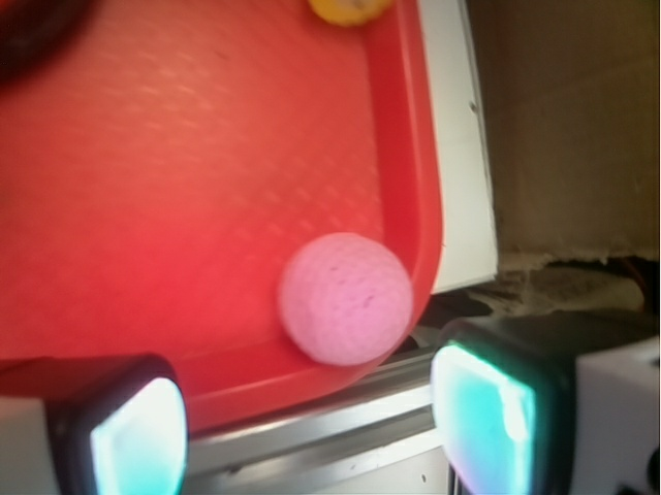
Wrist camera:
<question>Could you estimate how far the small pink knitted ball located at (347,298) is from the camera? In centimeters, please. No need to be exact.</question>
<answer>9 centimeters, roughly.</answer>
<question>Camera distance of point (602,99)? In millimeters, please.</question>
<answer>It's roughly 119 millimeters from the lens.</answer>
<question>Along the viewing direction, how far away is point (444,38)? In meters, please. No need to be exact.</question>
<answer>Estimated at 0.15 meters.</answer>
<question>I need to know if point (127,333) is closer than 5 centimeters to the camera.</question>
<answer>no</answer>
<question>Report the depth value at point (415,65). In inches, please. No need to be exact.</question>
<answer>I'd say 5 inches.</answer>
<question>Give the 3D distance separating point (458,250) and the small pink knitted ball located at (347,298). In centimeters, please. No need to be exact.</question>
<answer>Estimated: 8 centimeters.</answer>
